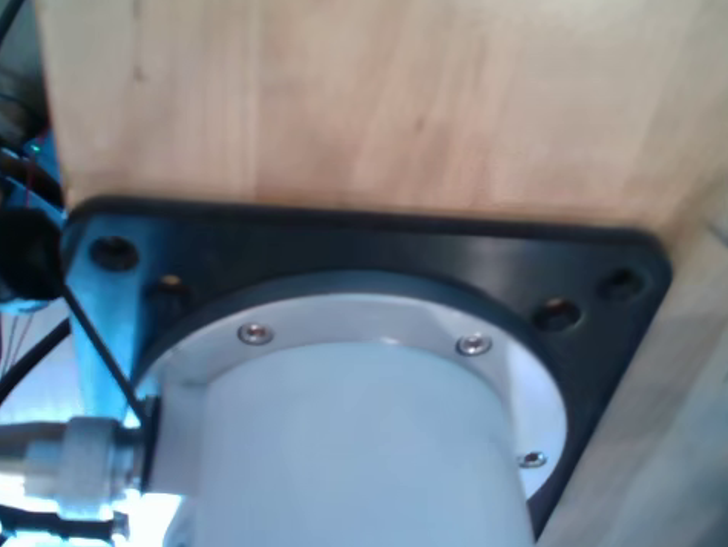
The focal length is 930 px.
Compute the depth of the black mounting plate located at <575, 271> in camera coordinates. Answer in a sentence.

In camera coordinates, the black mounting plate located at <575, 271> has a depth of 22.7 centimetres.

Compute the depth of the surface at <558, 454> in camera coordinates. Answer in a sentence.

In camera coordinates, the surface at <558, 454> has a depth of 26.6 centimetres.

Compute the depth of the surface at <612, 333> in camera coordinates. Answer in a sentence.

In camera coordinates, the surface at <612, 333> has a depth of 24.3 centimetres.

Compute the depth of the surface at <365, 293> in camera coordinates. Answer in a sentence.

In camera coordinates, the surface at <365, 293> has a depth of 21.7 centimetres.

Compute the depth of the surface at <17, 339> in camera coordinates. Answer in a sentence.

In camera coordinates, the surface at <17, 339> has a depth of 124.3 centimetres.

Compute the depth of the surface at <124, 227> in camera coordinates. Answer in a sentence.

In camera coordinates, the surface at <124, 227> has a depth of 21.2 centimetres.

